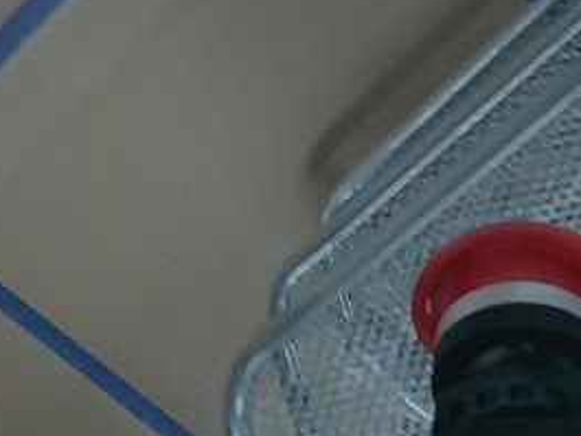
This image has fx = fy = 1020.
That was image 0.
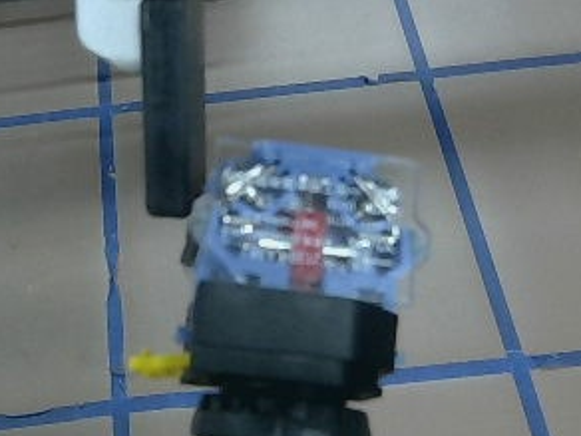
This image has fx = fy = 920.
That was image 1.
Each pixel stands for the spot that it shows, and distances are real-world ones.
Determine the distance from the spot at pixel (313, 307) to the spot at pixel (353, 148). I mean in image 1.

Estimated: 537 mm.

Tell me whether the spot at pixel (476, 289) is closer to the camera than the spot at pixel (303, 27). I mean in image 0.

yes

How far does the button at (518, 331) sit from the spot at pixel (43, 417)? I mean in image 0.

Close to 322 mm.

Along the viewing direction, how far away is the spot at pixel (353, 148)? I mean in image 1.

Maybe 674 mm.

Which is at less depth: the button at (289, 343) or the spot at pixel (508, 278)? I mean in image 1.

That's the button at (289, 343).

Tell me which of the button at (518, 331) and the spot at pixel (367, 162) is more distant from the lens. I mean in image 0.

Looks like the spot at pixel (367, 162).

